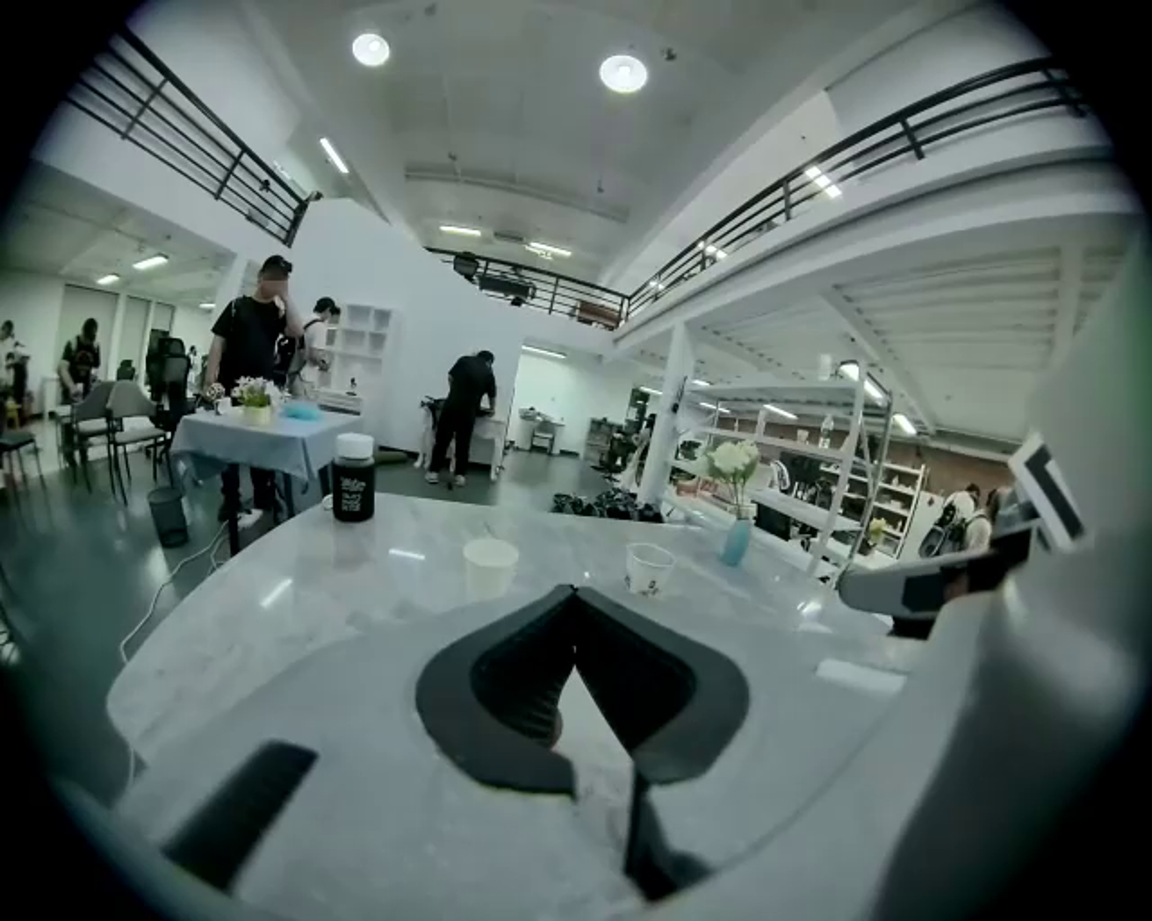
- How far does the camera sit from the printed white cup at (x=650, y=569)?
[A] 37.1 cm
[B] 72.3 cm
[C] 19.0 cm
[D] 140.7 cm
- A
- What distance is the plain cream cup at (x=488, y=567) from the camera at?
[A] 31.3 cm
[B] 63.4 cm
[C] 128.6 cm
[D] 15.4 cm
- A
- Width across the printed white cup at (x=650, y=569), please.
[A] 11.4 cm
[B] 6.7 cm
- B
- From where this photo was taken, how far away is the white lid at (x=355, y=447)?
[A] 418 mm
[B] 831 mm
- A
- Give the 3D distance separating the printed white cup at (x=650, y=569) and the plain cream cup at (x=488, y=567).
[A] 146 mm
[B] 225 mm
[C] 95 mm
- B
